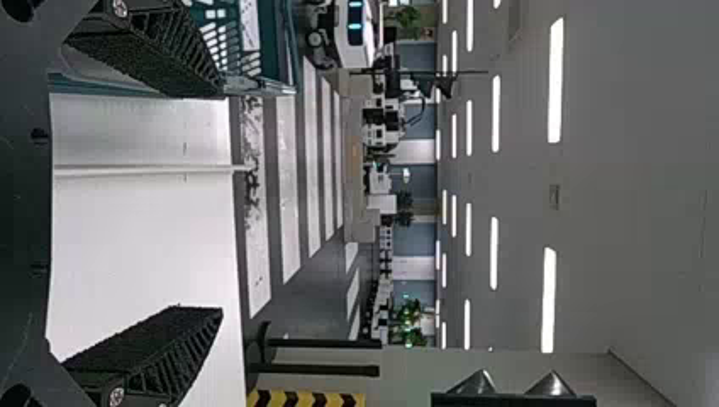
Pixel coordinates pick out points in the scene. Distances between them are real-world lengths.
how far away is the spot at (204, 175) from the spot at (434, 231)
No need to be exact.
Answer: 1241 cm
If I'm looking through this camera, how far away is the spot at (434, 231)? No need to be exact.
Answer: 1260 cm
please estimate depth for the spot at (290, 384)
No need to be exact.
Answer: 252 cm
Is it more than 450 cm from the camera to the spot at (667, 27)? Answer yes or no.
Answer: No
